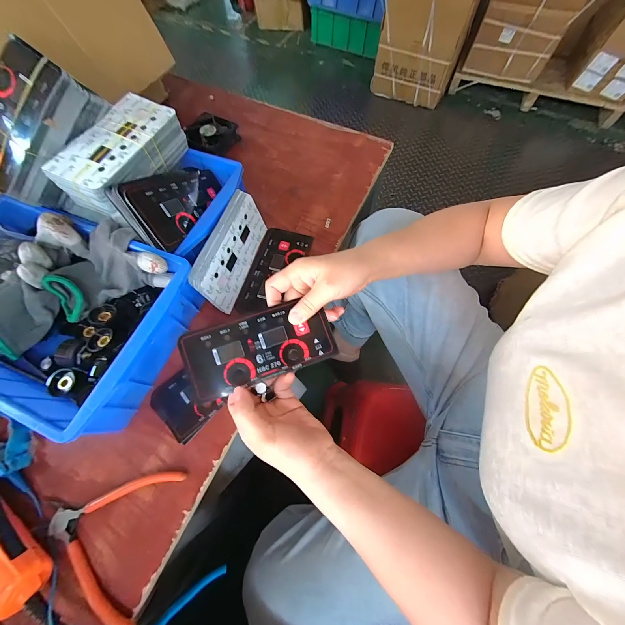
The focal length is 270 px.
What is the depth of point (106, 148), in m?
0.312
